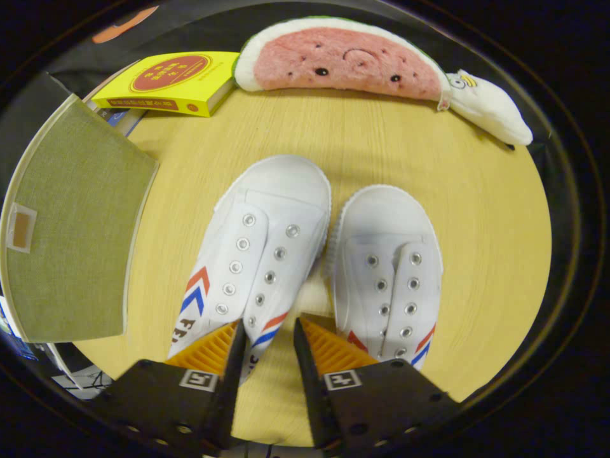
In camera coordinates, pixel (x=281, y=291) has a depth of 12.4 centimetres.
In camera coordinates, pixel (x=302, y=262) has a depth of 13.0 centimetres.
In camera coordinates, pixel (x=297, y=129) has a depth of 20.2 centimetres.
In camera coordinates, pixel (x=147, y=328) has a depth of 14.5 centimetres.
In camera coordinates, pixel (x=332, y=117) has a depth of 20.6 centimetres.
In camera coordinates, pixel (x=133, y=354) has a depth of 13.2 centimetres.
